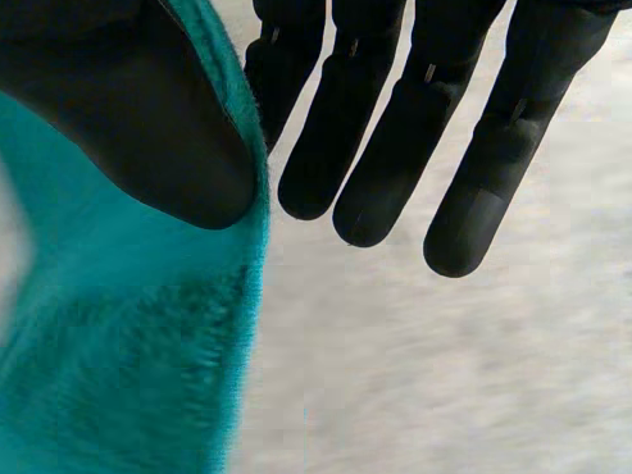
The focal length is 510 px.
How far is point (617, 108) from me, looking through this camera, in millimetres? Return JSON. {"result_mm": 672}
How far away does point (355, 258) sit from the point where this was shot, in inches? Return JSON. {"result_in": 23.2}
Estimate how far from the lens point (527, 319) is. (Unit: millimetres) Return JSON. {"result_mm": 615}
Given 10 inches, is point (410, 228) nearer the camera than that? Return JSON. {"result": false}
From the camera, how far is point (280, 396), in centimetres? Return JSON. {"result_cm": 55.5}
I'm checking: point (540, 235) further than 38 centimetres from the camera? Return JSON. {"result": true}
